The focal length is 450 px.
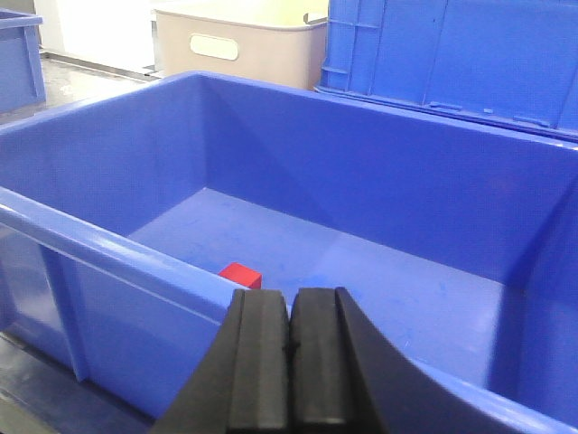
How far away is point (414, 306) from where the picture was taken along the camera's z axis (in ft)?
1.505

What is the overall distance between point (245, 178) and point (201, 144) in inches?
3.06

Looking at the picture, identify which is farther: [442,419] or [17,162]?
[17,162]

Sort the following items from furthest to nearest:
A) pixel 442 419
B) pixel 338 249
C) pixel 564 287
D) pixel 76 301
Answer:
pixel 338 249, pixel 564 287, pixel 76 301, pixel 442 419

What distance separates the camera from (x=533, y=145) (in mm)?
431

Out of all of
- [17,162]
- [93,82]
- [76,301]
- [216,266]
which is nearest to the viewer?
[76,301]

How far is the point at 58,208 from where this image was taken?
44.1cm

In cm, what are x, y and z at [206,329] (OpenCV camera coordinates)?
(-4.5, 7.0, 24.4)

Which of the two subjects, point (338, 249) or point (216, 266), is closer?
point (216, 266)

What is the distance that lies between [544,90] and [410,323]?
0.279 m

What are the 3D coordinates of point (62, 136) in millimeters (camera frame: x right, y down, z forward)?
(-214, -62, 426)

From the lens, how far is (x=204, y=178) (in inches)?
25.38

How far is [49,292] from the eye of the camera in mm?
319

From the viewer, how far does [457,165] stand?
471mm

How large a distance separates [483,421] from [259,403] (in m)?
0.033

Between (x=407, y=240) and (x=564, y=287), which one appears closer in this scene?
(x=564, y=287)

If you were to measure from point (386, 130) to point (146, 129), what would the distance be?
275 millimetres

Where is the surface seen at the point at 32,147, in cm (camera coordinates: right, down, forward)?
(-22.9, -4.9, 40.1)

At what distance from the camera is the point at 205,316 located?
216 millimetres

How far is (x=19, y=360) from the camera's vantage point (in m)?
0.372

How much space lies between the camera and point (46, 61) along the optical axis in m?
1.253

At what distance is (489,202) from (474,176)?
32mm

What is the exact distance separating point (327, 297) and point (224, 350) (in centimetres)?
3.5
